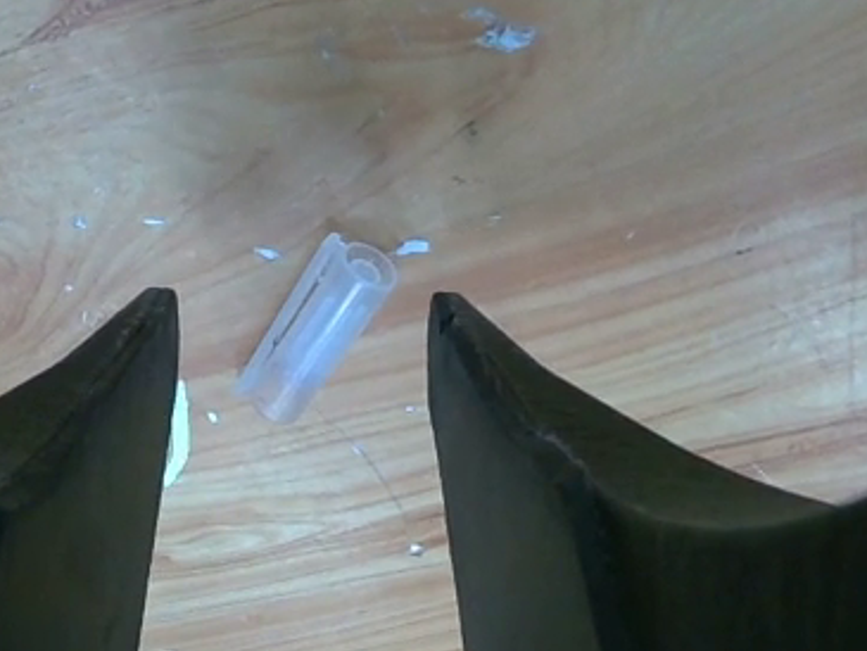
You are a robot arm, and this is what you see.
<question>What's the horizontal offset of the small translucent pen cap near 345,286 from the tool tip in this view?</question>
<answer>Around 1.3 cm to the right.</answer>
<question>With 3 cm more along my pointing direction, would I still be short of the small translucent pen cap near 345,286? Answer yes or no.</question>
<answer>no</answer>
